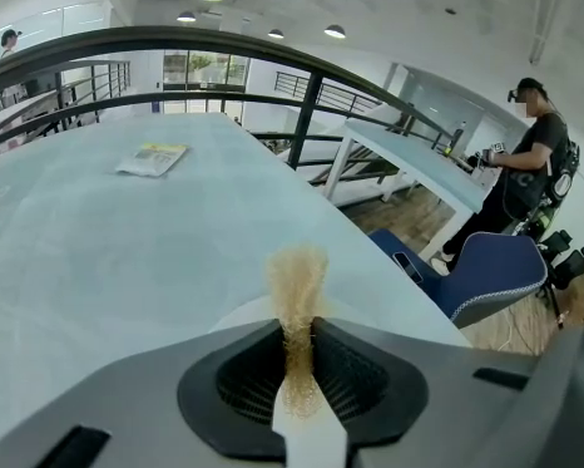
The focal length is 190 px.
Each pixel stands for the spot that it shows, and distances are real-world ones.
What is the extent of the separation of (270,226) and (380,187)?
6.598 feet

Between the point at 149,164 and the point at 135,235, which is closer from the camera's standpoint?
the point at 135,235

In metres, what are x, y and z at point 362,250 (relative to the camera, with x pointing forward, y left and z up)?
(0.210, -0.082, -0.019)

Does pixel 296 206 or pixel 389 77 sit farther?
pixel 389 77

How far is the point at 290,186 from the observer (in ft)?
0.885

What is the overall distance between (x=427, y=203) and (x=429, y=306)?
9.415 ft

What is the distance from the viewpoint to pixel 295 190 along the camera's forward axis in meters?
0.267

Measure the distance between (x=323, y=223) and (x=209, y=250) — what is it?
0.133 meters

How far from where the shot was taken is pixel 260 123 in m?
5.159

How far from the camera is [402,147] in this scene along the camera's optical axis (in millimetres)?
947

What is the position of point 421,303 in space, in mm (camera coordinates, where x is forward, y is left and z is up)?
(173, -139, -75)

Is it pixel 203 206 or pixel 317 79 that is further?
pixel 317 79

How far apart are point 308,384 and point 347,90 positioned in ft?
19.798

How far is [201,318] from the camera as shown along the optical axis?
121 millimetres

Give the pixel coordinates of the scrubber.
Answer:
[297, 292]

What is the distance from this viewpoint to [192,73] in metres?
3.956

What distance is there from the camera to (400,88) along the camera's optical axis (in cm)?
391.3

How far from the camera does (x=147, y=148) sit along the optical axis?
0.848ft
